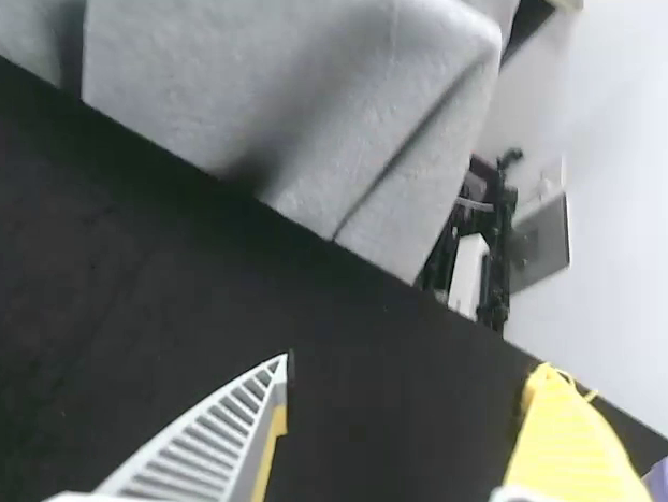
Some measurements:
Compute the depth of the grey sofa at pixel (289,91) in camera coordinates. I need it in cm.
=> 38.1 centimeters.
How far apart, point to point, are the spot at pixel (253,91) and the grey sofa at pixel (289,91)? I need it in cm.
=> 2.8 centimeters.
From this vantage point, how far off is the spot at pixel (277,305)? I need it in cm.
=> 40.4 centimeters.
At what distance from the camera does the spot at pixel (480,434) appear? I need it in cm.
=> 44.5 centimeters.
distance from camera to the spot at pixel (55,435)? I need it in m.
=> 0.297 meters.
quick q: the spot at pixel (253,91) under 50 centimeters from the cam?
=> Yes.
